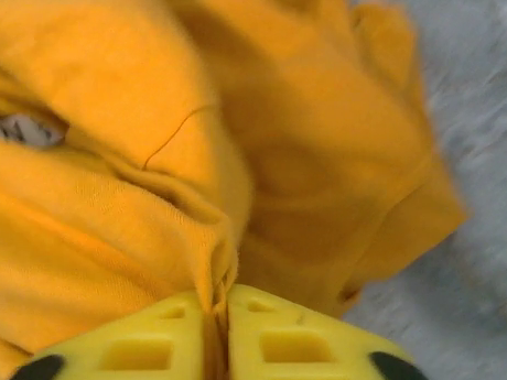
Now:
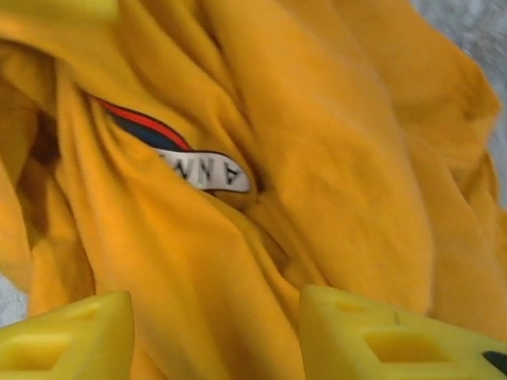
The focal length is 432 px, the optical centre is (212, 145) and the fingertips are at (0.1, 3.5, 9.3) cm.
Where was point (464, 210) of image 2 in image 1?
[289, 27]
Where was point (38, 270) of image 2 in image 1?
out of view
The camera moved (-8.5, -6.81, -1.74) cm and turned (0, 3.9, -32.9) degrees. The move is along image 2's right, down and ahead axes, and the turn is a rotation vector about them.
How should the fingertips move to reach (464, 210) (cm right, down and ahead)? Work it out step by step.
Match in image 1: (289, 27)
Lens distortion: small
Corrected for the turn = (289, 27) rotated by (0, -3.9, 32.9) degrees = (311, 80)
Shift in x = 311 - 464 = -153 px
Pixels from centre = 311 - 212 = 99 px
Depth = (focal length · move right - pixels from centre · move ahead) / shift = (432 · (-8.5) - 99 · (-1.74)) / (-153) = (-3672 - (-172.26)) / (-153) = -3499.74 / (-153) = 22.9 cm
Right of the camera ≈ 13.5 cm
Down from the camera ≈ 3.5 cm
Offset = (right, down, depth) - fingertips = (13.5, 3.5, 22.9) - (0.1, 3.5, 9.3) = (13.4, 0.0, 13.6) cm
Between the fingers? no
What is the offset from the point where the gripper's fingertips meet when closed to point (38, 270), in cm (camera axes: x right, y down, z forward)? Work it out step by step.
Match in image 1: out of view, so can't triangulate
Estimated depth ≈ 17.3 cm
Right of the camera = (x - centre x) · depth / focal length = (38 - 212) · 17.3 / 432 = -7.0 cm
Down from the camera = (y - centre y) · depth / focal length = (270 - 145) · 17.3 / 432 = 5.0 cm
Offset = (right, down, depth) - fingertips = (-7.0, 5.0, 17.3) - (0.1, 3.5, 9.3) = (-7.1, 1.5, 8.0) cm
Between the fingers? no
